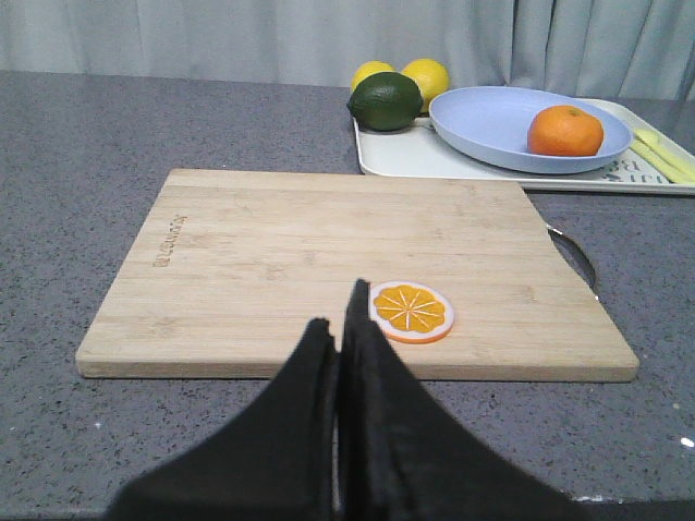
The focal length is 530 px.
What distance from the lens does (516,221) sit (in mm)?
453

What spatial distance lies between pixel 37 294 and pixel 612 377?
376 millimetres

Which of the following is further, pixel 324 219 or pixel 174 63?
pixel 174 63

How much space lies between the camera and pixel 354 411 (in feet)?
0.32

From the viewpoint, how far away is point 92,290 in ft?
1.23

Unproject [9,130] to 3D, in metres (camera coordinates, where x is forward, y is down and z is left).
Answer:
(0.587, -0.143, 0.372)

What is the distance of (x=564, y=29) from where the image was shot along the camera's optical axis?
0.75 m

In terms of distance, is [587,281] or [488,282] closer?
[488,282]

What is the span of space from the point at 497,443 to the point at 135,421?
193mm

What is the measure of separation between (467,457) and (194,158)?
530 millimetres

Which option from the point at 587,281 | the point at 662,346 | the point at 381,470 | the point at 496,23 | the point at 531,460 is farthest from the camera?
the point at 496,23

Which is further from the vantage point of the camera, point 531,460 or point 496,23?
point 496,23

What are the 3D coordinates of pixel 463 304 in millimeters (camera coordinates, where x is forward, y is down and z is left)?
(359, 29, -78)

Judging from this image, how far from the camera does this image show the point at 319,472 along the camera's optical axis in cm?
7.3

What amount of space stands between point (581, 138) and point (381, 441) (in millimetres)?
529

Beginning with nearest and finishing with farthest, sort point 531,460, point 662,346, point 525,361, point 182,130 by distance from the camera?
point 531,460, point 525,361, point 662,346, point 182,130

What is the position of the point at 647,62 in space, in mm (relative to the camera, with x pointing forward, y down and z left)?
(790, -295, -448)

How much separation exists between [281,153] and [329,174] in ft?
0.33

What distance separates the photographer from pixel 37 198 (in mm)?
469

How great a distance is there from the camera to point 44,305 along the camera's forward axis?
35.9cm

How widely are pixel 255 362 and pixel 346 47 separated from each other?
571 mm

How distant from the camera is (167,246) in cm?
39.3

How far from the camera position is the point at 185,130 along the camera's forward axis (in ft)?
2.02
